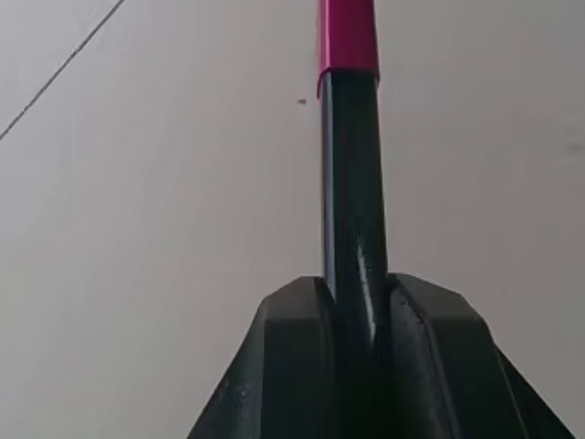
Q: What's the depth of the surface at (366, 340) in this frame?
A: about 0.085 meters
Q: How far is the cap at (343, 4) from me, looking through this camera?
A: about 0.117 meters
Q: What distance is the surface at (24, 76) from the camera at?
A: about 0.266 meters
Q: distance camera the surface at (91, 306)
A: about 0.192 meters
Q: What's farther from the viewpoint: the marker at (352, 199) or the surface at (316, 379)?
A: the marker at (352, 199)
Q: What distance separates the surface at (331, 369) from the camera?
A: about 0.068 meters
